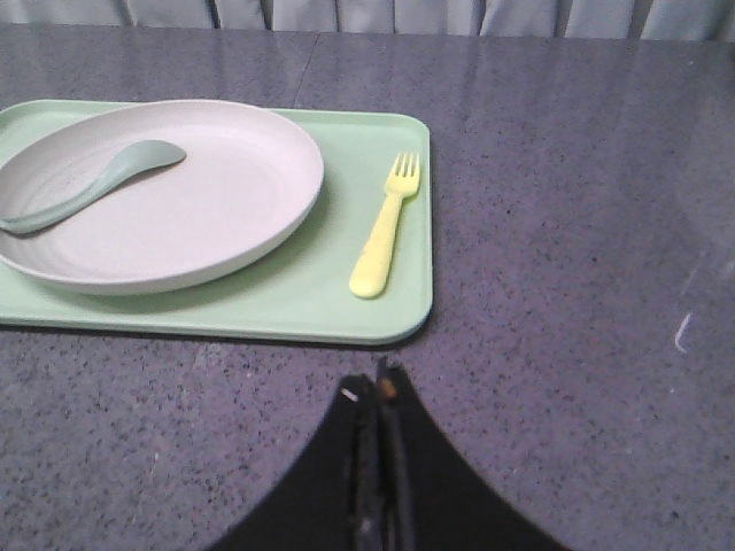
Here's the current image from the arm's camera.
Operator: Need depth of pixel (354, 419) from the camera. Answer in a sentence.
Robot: I'd say 3.6 in.
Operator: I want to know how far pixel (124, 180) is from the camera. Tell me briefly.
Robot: Maybe 16.6 in.
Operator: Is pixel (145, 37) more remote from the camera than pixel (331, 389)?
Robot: Yes.
